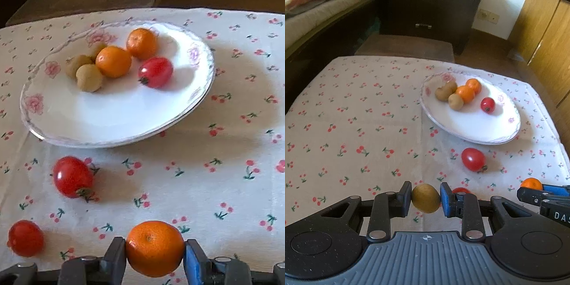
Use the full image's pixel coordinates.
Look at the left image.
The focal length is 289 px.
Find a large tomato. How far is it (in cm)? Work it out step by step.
Pixel: (72, 177)
Endpoints: (73, 156), (73, 198)
Apparent size = 198 - 156 = 42 px
Physical size ≈ 3.2 cm
Depth = focal length * physical size / apparent size = 289 * 3.2 / 42 = 22.0 cm
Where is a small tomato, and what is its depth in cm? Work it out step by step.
Pixel: (155, 72)
Endpoints: (141, 64), (171, 79)
Apparent size = sqrt((171 - 141)^2 + (79 - 64)^2) = 34 px
Physical size ≈ 3.1 cm
Depth = focal length * physical size / apparent size = 289 * 3.1 / 34 = 26.3 cm
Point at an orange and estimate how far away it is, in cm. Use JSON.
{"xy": [155, 249], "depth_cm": 13.5}
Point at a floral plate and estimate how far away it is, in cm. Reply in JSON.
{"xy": [112, 126], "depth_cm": 25.0}
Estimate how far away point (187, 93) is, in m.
0.250
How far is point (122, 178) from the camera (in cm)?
22.9
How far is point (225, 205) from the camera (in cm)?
20.7
